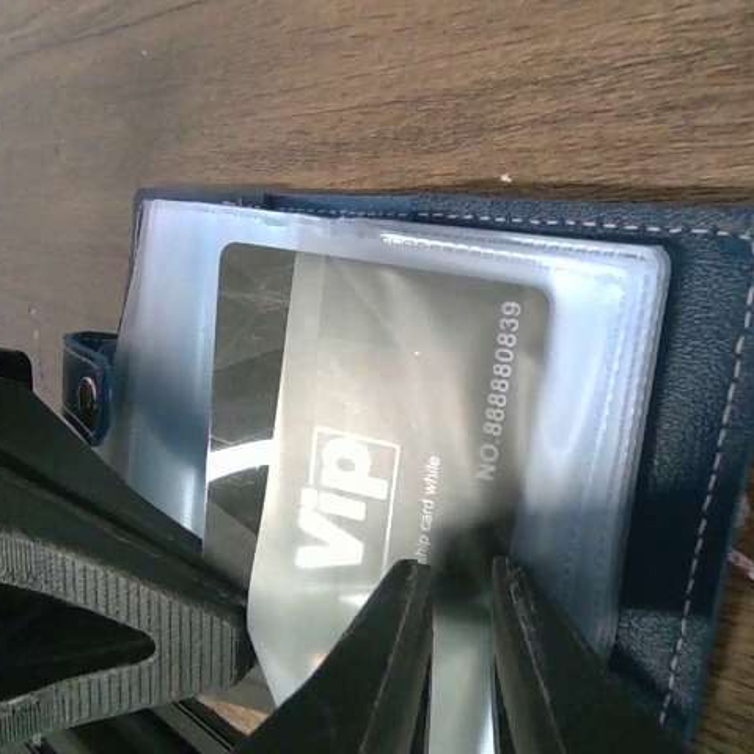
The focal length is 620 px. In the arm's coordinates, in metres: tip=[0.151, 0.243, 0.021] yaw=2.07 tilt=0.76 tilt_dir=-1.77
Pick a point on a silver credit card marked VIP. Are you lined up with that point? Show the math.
Silver credit card marked VIP: pixel (393, 424)
Spot straight below the gripper: (463, 597)
Error right in the picture ≈ -0.012 m
Error up in the picture ≈ 0.027 m
Picture right, in the arm's axes = (cos(yaw), sin(yaw)) = (cos(2.07), sin(2.07)) = (-0.479, 0.878)
Picture up, in the arm's axes = (-sin(yaw), cos(yaw)) = (-0.878, -0.479)
Move = error right * picture right + error up * picture up = -0.012 * (-0.479, 0.878) + 0.027 * (-0.878, -0.479) = (-0.018, -0.023) m
Goal = tip + move = (0.151, 0.243) + (-0.018, -0.023) = (0.133, 0.220) m
Length of the move = sqrt((-0.018)^2 + (-0.023)^2) = 0.029 m
Lined up (within 0.02 m)? 0.029 >= 0.02, so no
